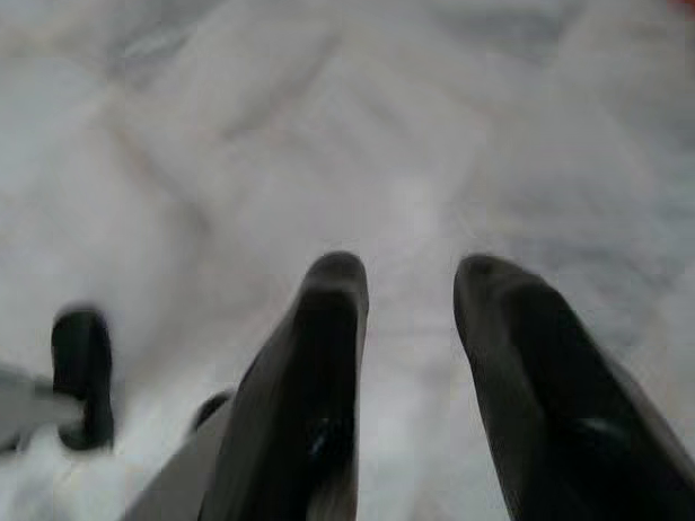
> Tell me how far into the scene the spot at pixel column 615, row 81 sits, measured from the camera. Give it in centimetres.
85.5
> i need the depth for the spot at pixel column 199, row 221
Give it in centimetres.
63.9
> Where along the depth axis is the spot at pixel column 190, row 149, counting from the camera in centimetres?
65.6
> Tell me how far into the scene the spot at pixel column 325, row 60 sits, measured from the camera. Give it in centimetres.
72.4
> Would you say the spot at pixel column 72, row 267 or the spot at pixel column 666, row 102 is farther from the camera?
spot at pixel column 666, row 102
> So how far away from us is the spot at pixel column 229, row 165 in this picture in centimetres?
65.2
